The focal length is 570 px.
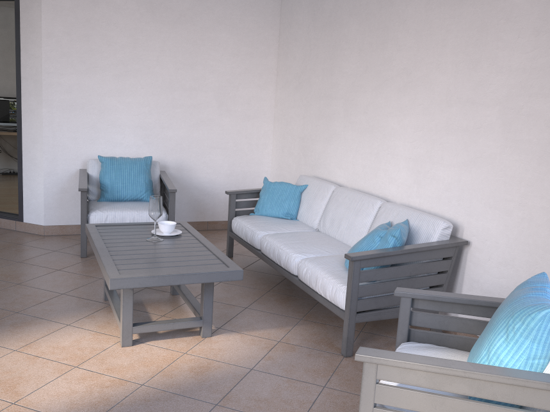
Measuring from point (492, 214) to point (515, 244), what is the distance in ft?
0.75

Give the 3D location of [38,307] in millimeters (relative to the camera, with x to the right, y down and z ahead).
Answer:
(-1517, 650, 3669)

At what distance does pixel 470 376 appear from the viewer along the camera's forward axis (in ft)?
5.68

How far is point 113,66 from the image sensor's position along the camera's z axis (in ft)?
17.7

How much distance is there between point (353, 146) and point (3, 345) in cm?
288

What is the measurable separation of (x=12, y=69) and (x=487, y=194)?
8.50m

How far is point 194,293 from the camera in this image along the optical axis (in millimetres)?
4087

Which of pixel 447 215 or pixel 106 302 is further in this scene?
pixel 106 302

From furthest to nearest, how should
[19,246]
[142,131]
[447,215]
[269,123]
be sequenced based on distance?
[269,123] → [142,131] → [19,246] → [447,215]

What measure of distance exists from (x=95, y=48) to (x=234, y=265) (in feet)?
10.2

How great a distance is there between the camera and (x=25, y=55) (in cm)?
520

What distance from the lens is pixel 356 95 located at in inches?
180

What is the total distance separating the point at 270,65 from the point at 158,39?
119 centimetres

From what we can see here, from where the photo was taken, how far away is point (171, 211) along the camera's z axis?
4.96 metres

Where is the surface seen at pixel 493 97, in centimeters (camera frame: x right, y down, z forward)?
(125, -62, 322)

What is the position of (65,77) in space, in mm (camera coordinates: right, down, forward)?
(-1917, -1182, 5239)

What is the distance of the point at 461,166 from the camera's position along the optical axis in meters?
3.47

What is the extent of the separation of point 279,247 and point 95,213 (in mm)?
1726

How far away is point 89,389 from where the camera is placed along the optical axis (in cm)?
270

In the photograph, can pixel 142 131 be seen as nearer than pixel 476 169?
No

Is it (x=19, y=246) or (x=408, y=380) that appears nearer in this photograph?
(x=408, y=380)

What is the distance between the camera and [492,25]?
3219mm

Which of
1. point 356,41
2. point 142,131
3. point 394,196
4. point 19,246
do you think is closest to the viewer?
point 394,196
